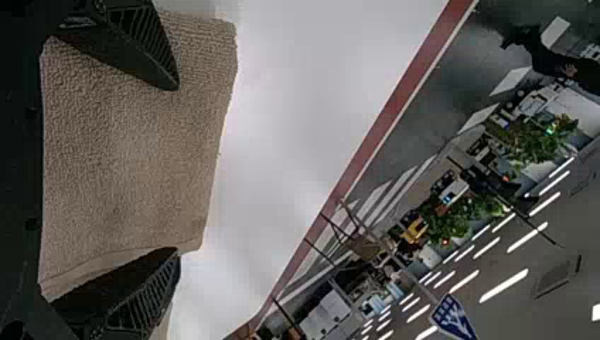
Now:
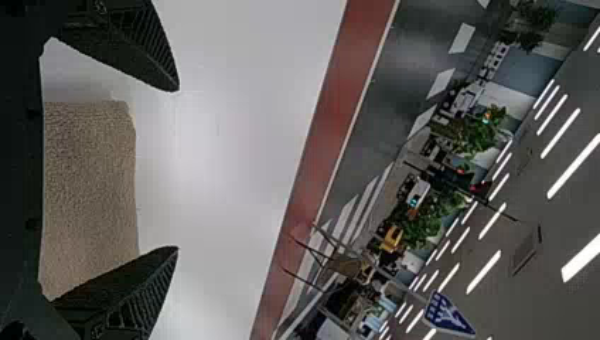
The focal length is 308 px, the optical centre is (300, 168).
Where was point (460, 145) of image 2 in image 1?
[513, 151]
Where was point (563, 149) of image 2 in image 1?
out of view
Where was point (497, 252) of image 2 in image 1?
[524, 270]
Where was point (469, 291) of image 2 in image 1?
[482, 300]
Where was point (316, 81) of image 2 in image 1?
[396, 76]
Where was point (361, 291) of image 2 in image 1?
[372, 272]
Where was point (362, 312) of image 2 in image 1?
[369, 292]
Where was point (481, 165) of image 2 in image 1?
[531, 176]
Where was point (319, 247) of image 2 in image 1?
[341, 223]
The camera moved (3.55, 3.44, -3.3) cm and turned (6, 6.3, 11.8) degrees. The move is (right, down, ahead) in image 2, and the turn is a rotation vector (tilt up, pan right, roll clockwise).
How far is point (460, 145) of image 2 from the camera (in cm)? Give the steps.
In image 1: (513, 151)
Lens distortion: small
With the camera's turn undone = (513, 151) rotated by (-6, -6.3, -11.8) degrees = (461, 146)
Parallax in x = 461 - 460 = 1 px, too small to triangulate
Depth by eye ~ 824.3 cm
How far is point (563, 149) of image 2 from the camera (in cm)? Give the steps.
In image 1: out of view, so can't triangulate
Depth by eye ~ 595.0 cm
